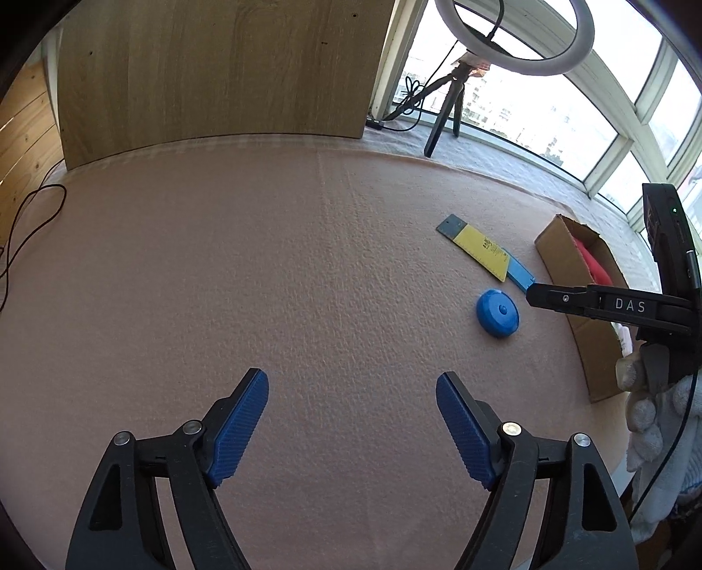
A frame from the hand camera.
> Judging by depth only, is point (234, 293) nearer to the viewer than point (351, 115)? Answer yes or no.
Yes.
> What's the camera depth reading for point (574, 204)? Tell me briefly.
The camera's distance to point (574, 204) comes out to 542 mm.
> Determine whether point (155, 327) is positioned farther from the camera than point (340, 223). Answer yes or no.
No.
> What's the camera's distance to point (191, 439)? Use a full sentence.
From the viewpoint of this photo, point (191, 439) is 63 mm away.
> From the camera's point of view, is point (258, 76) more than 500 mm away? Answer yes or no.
No.
